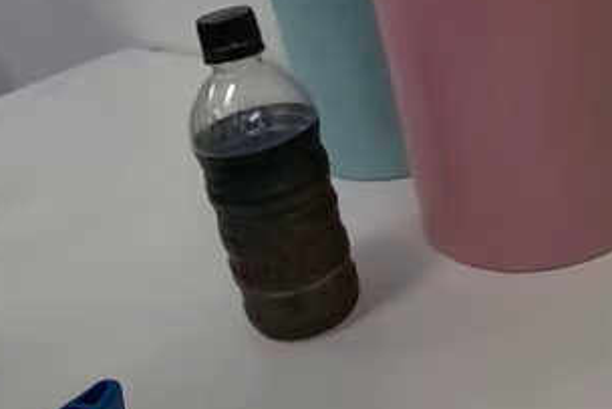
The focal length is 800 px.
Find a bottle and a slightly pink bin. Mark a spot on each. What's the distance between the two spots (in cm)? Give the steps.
Bottle: at (260, 150), depth: about 39.6 cm
Slightly pink bin: at (508, 25), depth: about 40.2 cm
Offset across the image: about 13.9 cm
Depth offset = 40.2 - 39.6 = 0.6 cm
Straight-line distance = sqrt(offset across the image^2 + depth offset^2) = sqrt(13.9^2 + 0.6^2) = 13.9 cm
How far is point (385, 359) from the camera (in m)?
0.423
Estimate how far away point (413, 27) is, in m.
0.424
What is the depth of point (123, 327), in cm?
49.5
